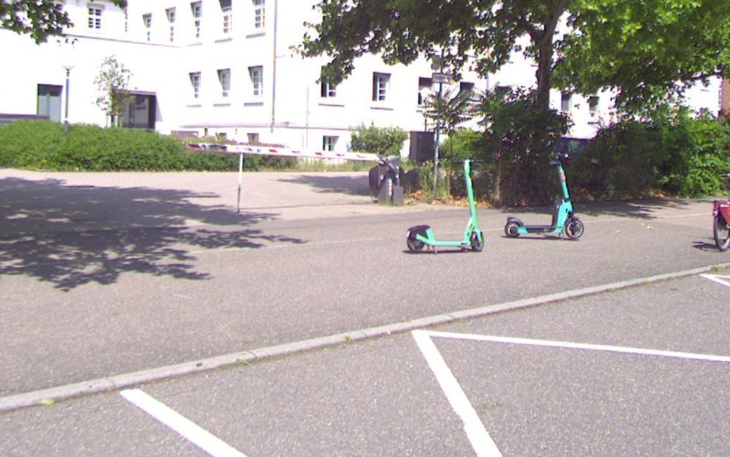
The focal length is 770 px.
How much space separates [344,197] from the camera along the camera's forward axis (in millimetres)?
15726

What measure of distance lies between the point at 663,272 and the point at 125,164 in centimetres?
1807

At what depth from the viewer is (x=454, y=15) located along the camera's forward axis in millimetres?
16939

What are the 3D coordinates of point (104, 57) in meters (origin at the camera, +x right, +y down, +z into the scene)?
(-10.19, -6.40, 29.28)

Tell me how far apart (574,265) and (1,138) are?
21224 millimetres

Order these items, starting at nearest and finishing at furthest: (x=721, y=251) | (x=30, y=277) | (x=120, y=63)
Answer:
(x=30, y=277) → (x=721, y=251) → (x=120, y=63)

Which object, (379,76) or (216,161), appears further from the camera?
(379,76)

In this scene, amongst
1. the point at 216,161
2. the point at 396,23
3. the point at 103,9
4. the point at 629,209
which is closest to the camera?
the point at 629,209

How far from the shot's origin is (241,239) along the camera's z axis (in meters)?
9.76

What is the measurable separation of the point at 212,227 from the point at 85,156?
1353cm

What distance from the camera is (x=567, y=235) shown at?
11.7m

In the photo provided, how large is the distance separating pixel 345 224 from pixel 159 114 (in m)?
26.6

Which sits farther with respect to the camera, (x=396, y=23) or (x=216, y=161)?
(x=216, y=161)

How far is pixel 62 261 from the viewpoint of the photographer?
767cm

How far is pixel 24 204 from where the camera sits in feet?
39.3

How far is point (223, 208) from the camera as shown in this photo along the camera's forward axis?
13013mm

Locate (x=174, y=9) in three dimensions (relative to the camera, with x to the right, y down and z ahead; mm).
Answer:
(-9433, -10365, 37060)

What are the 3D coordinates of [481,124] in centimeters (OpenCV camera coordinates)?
(255, -221, 1698)

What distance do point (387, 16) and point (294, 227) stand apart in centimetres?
841

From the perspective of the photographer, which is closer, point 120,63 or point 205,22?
point 120,63

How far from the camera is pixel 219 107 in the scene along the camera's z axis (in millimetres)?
34148

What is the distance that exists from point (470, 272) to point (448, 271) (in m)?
0.24

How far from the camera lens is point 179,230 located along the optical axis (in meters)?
10.3
